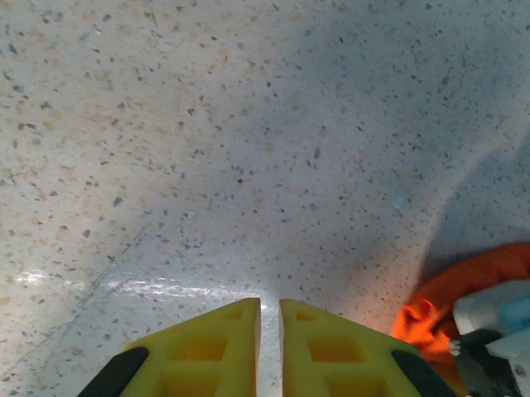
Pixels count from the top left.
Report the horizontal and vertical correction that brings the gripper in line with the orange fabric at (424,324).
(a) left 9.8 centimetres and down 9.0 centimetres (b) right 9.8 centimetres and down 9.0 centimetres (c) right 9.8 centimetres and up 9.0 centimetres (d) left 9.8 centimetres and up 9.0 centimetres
(b)
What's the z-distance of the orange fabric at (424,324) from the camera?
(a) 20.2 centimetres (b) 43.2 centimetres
(a)
